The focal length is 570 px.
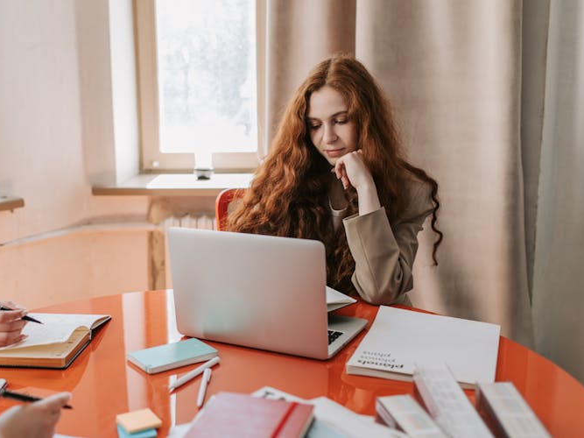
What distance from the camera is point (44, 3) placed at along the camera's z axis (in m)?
2.03

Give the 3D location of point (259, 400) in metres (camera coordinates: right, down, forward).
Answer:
(-0.04, 0.20, 0.63)

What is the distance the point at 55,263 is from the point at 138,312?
116 cm

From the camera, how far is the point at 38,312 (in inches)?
44.9

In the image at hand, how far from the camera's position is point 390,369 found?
2.84 ft

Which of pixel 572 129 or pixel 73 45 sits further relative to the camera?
pixel 73 45

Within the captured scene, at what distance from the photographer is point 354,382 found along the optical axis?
33.5 inches

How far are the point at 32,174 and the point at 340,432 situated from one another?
69.8 inches

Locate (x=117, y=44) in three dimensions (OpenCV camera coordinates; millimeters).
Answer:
(-692, -694, 2263)

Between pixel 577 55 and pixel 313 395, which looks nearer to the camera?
pixel 313 395

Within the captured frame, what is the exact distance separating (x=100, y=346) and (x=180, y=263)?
0.21m

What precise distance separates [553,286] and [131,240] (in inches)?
63.0

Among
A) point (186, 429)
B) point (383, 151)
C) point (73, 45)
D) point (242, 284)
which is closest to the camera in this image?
point (186, 429)

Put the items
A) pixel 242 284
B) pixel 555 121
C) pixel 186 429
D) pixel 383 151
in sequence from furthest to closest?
pixel 555 121, pixel 383 151, pixel 242 284, pixel 186 429

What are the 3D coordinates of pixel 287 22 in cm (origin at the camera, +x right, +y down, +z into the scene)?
(-2, -69, 200)

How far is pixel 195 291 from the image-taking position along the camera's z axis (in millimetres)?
967

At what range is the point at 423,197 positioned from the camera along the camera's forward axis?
5.00 ft

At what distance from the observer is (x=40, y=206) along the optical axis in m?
2.08

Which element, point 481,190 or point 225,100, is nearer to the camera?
point 481,190

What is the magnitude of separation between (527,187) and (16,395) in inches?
67.9

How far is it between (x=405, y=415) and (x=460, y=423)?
56 mm

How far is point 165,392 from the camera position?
0.82 metres

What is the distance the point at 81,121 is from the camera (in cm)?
220
